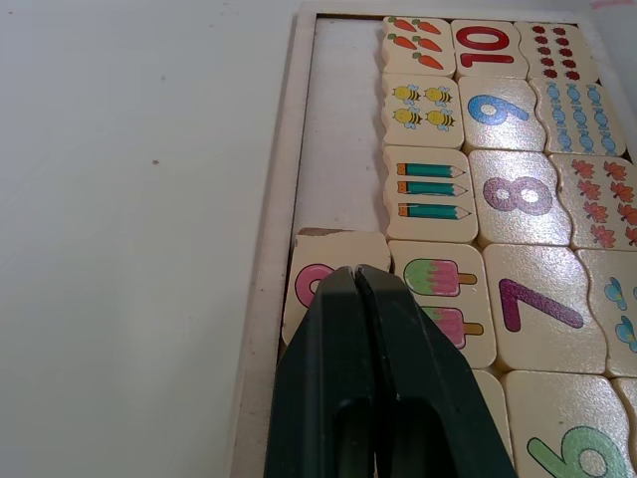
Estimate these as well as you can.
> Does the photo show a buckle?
No.
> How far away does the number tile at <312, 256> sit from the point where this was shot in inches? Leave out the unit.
4.3
